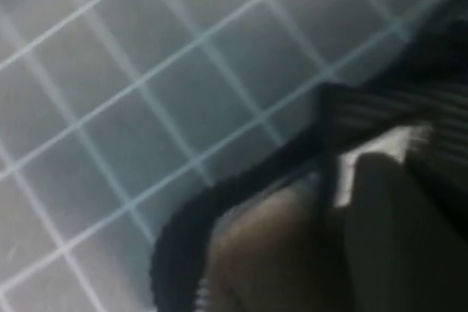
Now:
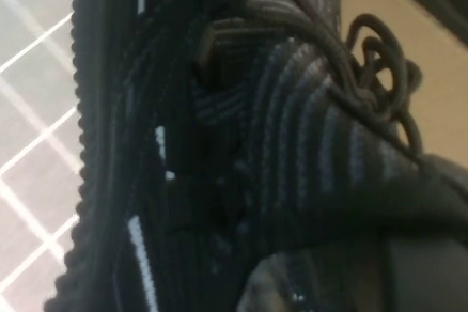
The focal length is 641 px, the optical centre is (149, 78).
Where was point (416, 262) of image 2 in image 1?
on the gripper
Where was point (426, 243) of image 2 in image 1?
on the gripper
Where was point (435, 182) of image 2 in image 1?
on the gripper
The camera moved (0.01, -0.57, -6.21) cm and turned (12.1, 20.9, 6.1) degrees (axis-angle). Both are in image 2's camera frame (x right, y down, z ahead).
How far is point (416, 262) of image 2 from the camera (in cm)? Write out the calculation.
Match in image 1: it moves with the camera, so can't triangulate
Estimated depth ≈ 8.6 cm
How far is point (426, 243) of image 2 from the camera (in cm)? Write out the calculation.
Match in image 1: it moves with the camera, so can't triangulate
Estimated depth ≈ 8.9 cm
